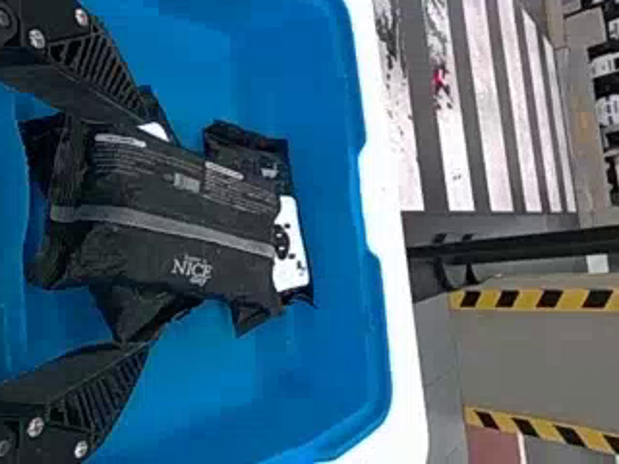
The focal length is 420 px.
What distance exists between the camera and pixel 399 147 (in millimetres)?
2091

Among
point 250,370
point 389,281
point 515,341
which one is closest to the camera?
point 250,370

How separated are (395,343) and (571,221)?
5.395 metres

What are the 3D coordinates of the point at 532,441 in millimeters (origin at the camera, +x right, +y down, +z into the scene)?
(1138, 1073, 2168)

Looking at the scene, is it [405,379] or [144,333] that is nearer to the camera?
[144,333]

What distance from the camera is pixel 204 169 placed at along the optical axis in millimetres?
227

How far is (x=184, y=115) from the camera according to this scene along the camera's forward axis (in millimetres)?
287

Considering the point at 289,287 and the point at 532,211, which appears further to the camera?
the point at 532,211

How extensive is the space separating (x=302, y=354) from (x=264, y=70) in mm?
228

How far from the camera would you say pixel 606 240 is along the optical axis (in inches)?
49.26

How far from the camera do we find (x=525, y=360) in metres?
2.069

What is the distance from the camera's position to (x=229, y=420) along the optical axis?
278 mm

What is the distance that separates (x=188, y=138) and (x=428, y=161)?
2.175 meters

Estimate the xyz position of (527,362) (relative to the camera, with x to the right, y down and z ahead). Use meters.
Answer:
(1.052, 0.634, 2.061)

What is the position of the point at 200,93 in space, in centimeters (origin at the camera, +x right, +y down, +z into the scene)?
(-7.9, -10.0, 29.9)

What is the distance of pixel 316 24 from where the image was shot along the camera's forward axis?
0.315 meters

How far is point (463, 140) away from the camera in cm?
272.6

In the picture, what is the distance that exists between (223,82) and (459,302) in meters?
2.185

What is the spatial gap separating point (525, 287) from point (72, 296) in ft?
7.426

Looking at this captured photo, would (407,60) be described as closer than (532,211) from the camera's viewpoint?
Yes

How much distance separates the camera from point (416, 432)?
0.471 metres

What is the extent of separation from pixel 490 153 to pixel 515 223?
63.9cm

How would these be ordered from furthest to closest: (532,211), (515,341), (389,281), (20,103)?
(532,211) > (515,341) > (389,281) > (20,103)
